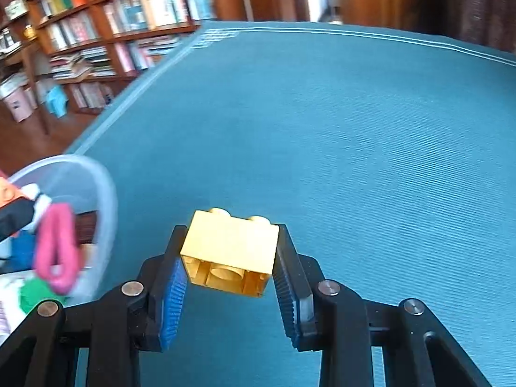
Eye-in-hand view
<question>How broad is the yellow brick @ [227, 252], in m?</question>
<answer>That'd be about 0.031 metres.</answer>
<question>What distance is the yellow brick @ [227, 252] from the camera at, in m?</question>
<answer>Looks like 0.092 metres.</answer>
